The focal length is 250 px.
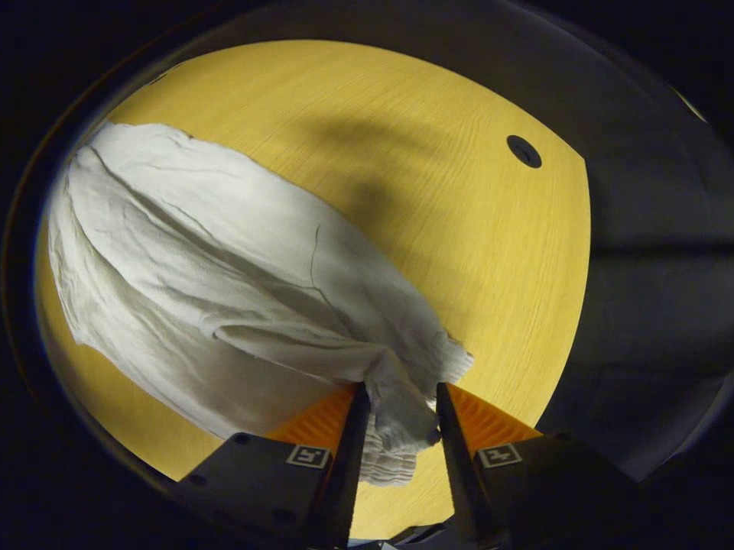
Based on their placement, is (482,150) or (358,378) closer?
(358,378)

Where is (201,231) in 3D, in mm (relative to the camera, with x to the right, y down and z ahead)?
(-112, -34, 135)

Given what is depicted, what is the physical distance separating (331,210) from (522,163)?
0.726 feet

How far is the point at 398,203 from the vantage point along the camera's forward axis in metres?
0.170

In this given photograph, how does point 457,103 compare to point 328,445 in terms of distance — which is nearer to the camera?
point 328,445

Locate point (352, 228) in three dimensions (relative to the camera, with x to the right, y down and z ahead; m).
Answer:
(-0.009, -0.033, 0.150)

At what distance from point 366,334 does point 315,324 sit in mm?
31

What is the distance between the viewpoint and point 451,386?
0.123m

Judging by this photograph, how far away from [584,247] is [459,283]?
0.197 m

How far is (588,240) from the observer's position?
0.206 m

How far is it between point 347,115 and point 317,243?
14.1cm

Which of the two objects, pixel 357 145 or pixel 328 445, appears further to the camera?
pixel 357 145

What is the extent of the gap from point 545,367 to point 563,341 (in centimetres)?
3.7

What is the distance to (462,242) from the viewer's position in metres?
0.174

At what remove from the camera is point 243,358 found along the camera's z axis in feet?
0.419

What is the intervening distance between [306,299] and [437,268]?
0.300 feet

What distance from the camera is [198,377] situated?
0.386ft

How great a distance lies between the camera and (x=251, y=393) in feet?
0.407

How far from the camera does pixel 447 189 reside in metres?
0.179

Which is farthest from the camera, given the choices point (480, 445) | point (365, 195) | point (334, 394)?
point (365, 195)

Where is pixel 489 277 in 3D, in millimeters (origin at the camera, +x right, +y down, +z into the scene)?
(95, 2, 173)

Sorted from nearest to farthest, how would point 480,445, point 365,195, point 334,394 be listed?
point 480,445 → point 334,394 → point 365,195

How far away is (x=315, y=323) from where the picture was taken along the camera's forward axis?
5.40 inches
